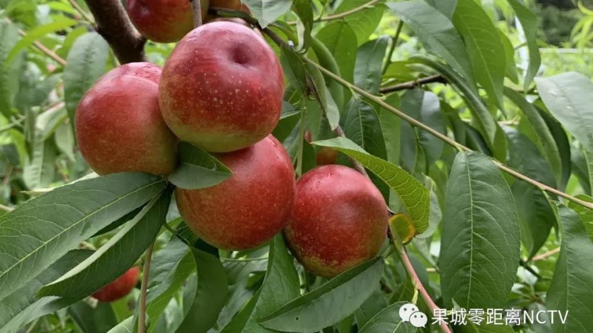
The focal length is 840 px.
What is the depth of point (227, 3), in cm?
57.8
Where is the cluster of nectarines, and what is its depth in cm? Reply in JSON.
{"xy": [226, 125], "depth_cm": 44.2}
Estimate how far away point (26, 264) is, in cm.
41.6
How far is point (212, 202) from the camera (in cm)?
45.3
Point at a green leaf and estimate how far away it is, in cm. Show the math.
Location: (477, 235)
Endpoints: (477, 154), (479, 306)
Size in pixels = √((479 - 477)² + (306 - 154)²) = 152 px
Real size ≈ 8.8 cm
Depth = focal length · real size / size in pixels = 840 · 8.8 / 152 = 48.6 cm
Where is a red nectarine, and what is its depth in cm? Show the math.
Location: (221, 87)
Endpoints: (211, 150), (233, 23)
Size in pixels = √((233 - 211)² + (150 - 23)²) = 129 px
Real size ≈ 6.9 cm
Depth = focal length · real size / size in pixels = 840 · 6.9 / 129 = 44.9 cm
